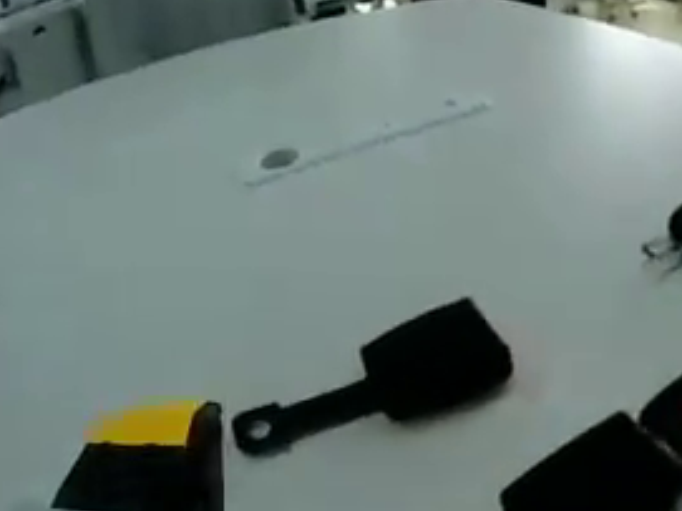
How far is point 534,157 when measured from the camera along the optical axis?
468 millimetres

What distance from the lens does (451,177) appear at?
0.46m

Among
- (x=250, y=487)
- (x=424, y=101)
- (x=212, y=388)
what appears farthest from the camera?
(x=424, y=101)

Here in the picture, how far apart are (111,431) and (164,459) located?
0.056 ft

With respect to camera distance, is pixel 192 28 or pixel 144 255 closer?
pixel 144 255

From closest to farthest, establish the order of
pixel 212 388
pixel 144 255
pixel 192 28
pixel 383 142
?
pixel 212 388 → pixel 144 255 → pixel 383 142 → pixel 192 28

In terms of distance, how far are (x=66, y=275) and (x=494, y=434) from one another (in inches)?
14.74

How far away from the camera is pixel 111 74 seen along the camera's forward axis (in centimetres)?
97.9

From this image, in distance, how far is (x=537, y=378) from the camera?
279mm

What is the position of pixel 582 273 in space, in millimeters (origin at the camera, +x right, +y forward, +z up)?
(162, 336, -15)

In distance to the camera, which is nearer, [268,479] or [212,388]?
[268,479]

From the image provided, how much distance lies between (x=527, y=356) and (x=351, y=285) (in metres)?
0.13

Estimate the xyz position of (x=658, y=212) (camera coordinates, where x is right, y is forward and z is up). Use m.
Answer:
(0.249, 0.368, 0.028)

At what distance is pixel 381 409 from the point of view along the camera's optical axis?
0.934 feet

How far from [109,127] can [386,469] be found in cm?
63.4

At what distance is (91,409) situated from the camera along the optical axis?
1.035 ft

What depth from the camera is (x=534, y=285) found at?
0.34 metres

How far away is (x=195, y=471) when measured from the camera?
0.09 m

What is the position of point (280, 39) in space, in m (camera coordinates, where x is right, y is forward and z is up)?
(-0.130, 0.947, 0.394)

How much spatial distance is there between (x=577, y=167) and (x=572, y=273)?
14.8cm

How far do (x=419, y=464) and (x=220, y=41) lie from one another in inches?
38.89

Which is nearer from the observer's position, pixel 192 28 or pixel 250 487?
pixel 250 487

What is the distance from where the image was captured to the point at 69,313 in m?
0.39
